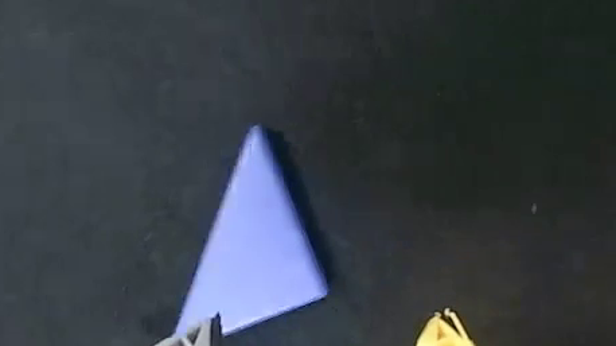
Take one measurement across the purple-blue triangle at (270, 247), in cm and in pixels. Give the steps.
Physical size ≈ 3.3 cm
Endpoints: (212, 226), (331, 269)
Apparent size = √((331 - 212)² + (269 - 226)²) = 127 px
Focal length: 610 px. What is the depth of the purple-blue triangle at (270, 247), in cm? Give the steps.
Depth = focal length × physical size / apparent size = 610 × 3.3 / 127 = 15.9 cm
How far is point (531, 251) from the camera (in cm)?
14.9
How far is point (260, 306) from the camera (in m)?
0.156
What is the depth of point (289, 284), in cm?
15.4
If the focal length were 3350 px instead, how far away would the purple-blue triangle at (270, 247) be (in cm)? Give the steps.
Depth = focal length × physical size / apparent size = 3350 × 3.3 / 127 = 87.0 cm
